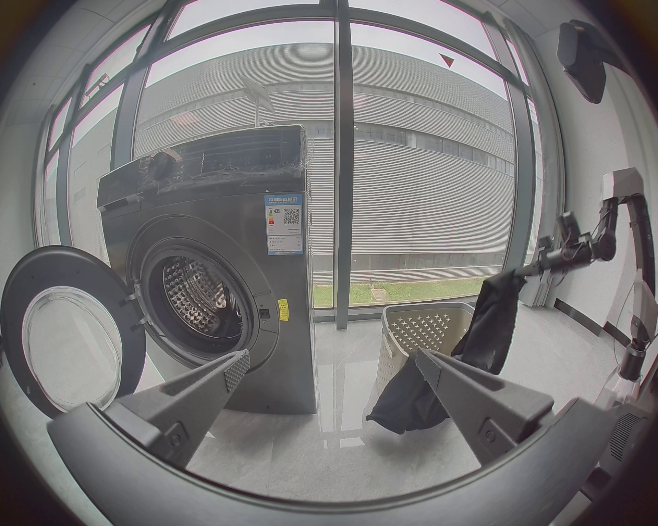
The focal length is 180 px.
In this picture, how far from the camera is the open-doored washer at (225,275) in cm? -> About 34.3cm.
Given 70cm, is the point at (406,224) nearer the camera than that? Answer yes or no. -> No.
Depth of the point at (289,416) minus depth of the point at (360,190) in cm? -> About -38.5cm.
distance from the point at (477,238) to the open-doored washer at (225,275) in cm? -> About 149.9cm.
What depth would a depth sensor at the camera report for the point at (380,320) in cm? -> About 110.4cm.
